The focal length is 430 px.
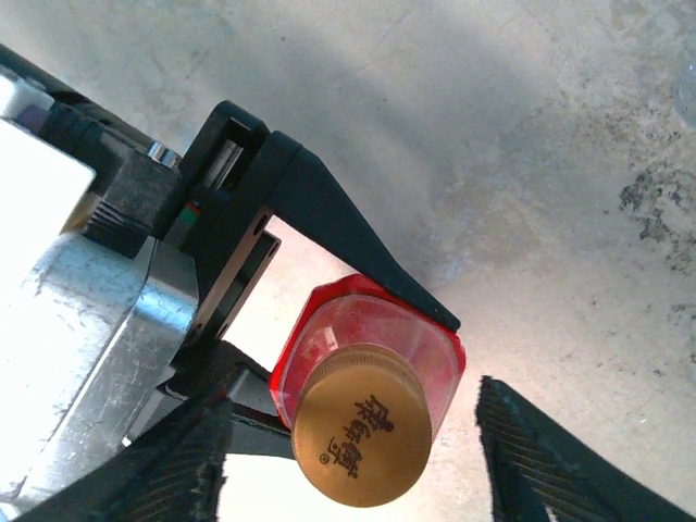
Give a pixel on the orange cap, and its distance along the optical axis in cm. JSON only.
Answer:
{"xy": [360, 438], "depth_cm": 8.5}

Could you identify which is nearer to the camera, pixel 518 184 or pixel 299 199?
pixel 299 199

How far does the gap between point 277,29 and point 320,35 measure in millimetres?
35

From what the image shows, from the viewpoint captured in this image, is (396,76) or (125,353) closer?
(125,353)

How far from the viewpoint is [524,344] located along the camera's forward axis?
29.8 centimetres

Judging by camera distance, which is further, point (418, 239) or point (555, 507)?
point (418, 239)

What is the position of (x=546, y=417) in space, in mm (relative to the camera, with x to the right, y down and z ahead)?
(34, 27, 73)

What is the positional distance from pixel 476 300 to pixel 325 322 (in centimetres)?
19.6

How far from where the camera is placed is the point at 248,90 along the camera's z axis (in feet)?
1.098

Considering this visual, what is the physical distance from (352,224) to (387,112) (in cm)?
21.8

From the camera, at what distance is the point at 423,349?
0.425 ft

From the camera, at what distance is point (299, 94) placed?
33.0 cm

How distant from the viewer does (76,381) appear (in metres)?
0.063

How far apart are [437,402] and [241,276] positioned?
8.6 cm

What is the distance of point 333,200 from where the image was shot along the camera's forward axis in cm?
12.8

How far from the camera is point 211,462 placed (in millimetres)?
85

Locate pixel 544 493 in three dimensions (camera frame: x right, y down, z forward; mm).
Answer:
(31, 37, 66)

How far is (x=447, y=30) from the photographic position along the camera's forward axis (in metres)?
0.323
